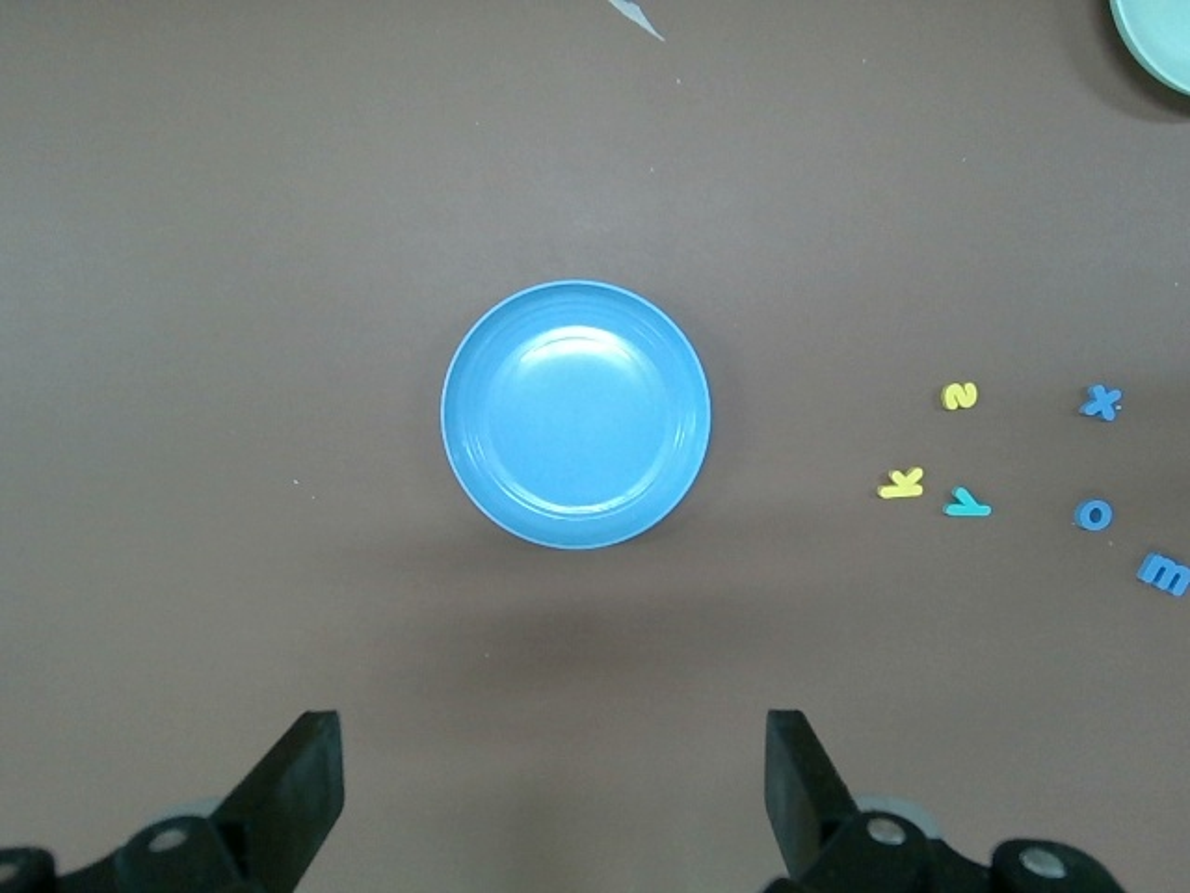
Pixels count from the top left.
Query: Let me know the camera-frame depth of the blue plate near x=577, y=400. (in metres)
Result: ~0.543 meters
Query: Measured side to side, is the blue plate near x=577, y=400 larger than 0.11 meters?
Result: yes
